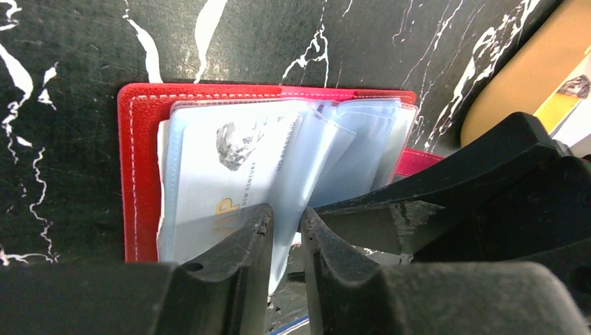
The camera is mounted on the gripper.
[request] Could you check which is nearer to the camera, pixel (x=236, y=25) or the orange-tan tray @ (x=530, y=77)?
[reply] pixel (x=236, y=25)
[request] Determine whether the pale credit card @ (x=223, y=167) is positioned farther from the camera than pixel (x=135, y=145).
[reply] Yep
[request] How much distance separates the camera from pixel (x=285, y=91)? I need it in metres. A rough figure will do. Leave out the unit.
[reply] 0.12
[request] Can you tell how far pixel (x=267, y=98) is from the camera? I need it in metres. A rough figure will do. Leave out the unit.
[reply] 0.12
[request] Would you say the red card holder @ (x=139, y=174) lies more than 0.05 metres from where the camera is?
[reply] Yep
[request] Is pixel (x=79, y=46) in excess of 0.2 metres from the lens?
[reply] Nope
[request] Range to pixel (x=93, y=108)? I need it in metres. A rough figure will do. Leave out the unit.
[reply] 0.08
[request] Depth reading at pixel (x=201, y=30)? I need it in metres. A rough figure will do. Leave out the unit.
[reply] 0.09
